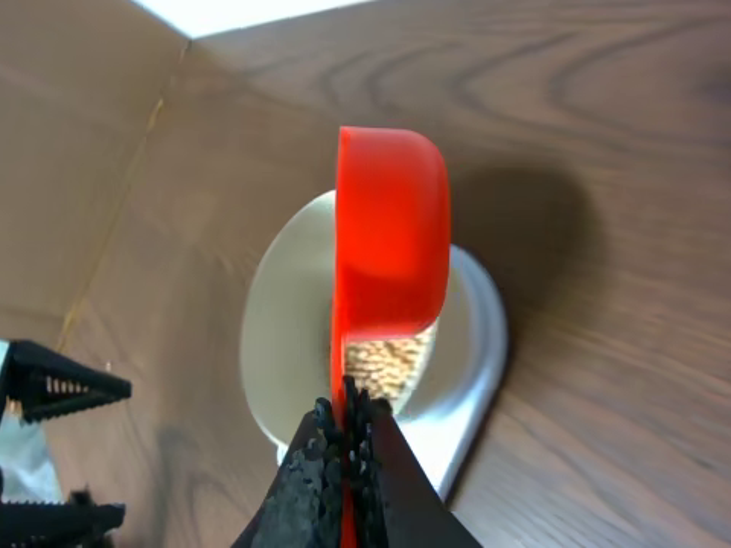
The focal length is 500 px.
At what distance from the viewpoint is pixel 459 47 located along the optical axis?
17.13 inches

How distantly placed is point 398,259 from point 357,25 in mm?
532

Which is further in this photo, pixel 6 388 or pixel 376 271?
pixel 6 388

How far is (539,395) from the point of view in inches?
12.01

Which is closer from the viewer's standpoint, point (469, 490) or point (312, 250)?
point (469, 490)

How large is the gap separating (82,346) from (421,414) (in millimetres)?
786

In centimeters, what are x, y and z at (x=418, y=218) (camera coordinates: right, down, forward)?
(1.1, -1.1, 10.2)

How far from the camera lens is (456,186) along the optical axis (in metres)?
0.394

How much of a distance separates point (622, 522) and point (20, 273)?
99.5 cm

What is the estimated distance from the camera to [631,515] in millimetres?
258

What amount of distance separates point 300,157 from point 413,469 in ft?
1.698

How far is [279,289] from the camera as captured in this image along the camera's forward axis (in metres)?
0.369

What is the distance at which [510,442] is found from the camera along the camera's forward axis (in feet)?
1.012

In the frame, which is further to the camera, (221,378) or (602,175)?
(221,378)

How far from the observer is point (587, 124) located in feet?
1.098

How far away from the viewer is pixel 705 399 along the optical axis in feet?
0.828

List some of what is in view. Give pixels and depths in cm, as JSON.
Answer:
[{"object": "bowl", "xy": [285, 329], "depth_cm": 37.1}, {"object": "scoop", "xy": [393, 229], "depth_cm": 10.1}]

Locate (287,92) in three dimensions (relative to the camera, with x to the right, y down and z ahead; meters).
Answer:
(-0.100, -0.230, 0.619)
